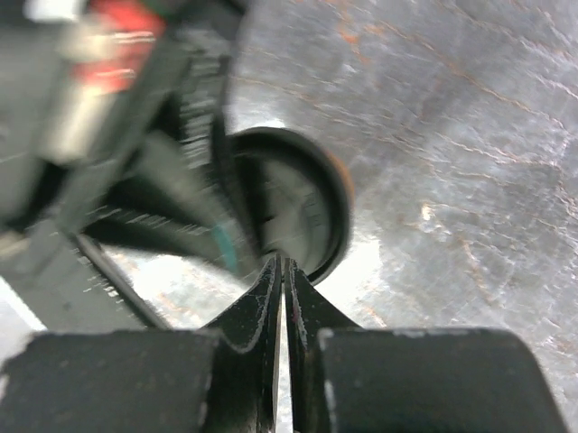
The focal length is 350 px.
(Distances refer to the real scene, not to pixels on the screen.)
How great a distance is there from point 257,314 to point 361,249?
0.19 meters

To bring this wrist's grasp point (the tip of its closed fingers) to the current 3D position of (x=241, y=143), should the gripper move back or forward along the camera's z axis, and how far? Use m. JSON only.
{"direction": "forward", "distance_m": 0.023}

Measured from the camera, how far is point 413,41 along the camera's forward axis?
0.23m

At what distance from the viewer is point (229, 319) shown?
8.4 centimetres

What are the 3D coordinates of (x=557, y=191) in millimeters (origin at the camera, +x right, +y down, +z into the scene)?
(172, -16, 222)

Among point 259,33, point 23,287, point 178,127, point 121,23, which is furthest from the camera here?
point 23,287

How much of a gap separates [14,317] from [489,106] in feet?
1.74

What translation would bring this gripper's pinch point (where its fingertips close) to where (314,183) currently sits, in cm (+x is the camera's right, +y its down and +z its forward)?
(1.4, -3.6, 1.2)

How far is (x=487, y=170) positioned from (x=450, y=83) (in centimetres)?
6.2

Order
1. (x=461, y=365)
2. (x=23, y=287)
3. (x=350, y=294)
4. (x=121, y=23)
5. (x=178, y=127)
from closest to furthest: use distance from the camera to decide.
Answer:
(x=461, y=365), (x=121, y=23), (x=178, y=127), (x=350, y=294), (x=23, y=287)

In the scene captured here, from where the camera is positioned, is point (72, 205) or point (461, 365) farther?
point (72, 205)

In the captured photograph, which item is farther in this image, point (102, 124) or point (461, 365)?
point (102, 124)

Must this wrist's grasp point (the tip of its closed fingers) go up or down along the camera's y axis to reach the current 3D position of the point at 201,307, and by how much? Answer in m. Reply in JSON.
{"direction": "down", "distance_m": 0.064}

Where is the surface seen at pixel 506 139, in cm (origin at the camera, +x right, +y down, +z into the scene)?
(14.0, -5.0, 22.5)

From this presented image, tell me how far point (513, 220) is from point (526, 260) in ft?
0.10

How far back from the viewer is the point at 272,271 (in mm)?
125

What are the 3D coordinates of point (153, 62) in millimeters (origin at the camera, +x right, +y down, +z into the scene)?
(-30, -34, 78)

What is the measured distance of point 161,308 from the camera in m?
0.35

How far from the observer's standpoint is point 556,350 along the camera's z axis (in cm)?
24.4

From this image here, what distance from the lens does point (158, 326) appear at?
0.35m

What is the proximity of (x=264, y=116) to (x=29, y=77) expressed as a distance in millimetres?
204

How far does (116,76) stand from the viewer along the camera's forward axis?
0.08m

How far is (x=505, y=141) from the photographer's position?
0.23 metres

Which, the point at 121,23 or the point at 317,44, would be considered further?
the point at 317,44

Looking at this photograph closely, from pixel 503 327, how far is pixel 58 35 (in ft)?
0.96

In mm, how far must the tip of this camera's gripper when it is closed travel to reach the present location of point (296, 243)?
24

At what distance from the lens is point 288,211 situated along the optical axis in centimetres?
16.7
